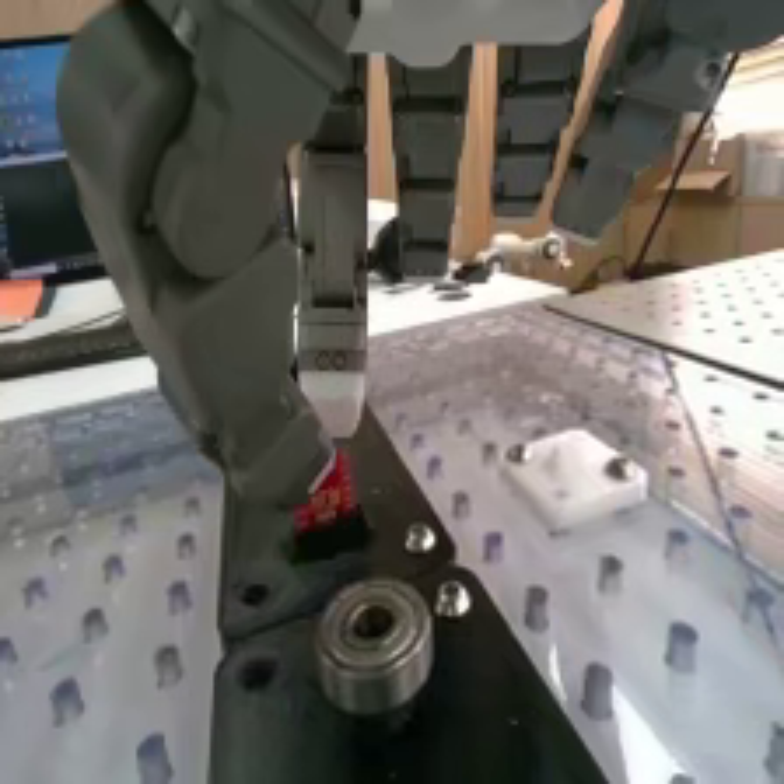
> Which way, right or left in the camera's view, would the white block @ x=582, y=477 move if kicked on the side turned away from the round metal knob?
left
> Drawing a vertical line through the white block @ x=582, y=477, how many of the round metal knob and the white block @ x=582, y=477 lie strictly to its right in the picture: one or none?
none
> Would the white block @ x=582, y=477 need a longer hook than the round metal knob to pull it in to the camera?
yes
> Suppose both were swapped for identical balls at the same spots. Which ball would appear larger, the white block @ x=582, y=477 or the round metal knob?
the round metal knob
